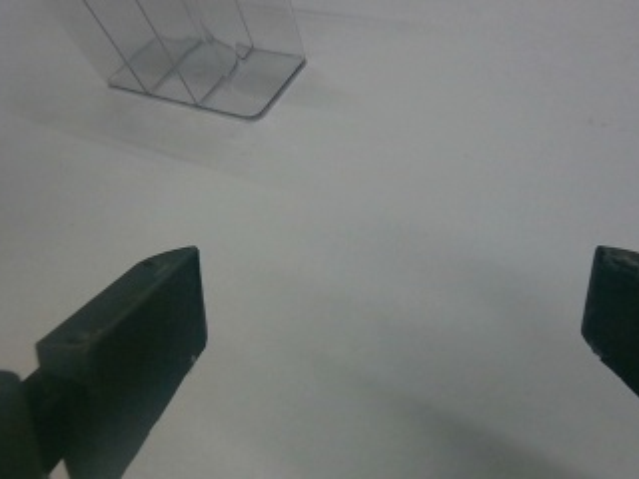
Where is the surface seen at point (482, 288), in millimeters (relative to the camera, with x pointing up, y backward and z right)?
(-18, -159, 61)

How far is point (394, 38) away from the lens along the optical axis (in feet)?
0.843

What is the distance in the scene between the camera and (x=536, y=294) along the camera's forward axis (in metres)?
0.153

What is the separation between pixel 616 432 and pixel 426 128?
0.483 feet

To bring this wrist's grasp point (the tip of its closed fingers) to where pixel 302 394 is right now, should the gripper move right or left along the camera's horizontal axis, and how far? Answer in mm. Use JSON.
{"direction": "left", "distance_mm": 23}

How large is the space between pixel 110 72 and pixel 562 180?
269mm

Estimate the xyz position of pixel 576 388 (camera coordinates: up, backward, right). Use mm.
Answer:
(-48, -133, 83)

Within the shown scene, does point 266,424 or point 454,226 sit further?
point 454,226

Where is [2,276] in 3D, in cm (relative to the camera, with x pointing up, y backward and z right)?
(-1.8, -21.8, -15.0)

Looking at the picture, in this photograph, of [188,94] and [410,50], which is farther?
[188,94]

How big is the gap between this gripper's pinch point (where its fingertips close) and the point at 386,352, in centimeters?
5.5

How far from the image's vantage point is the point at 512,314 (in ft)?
0.495

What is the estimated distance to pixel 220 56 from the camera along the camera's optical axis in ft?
0.934

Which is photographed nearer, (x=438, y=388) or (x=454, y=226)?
(x=438, y=388)

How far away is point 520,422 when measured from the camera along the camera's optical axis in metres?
0.132

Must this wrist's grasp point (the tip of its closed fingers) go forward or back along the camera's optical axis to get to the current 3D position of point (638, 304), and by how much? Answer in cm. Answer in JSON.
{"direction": "back", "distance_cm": 3.8}

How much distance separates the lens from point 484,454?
5.10 inches

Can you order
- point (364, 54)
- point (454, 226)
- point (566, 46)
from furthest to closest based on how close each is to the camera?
1. point (364, 54)
2. point (566, 46)
3. point (454, 226)

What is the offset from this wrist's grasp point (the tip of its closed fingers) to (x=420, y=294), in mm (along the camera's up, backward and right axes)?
(-15, -52, 21)

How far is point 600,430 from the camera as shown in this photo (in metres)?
0.125

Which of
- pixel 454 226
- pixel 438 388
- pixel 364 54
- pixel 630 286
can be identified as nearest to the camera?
pixel 630 286

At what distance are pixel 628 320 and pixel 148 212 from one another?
204mm

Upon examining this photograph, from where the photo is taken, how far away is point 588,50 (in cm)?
21.6

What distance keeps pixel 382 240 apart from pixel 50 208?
0.177m

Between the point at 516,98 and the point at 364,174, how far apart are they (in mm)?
86

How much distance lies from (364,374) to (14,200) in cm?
21.7

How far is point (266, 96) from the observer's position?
0.252 m
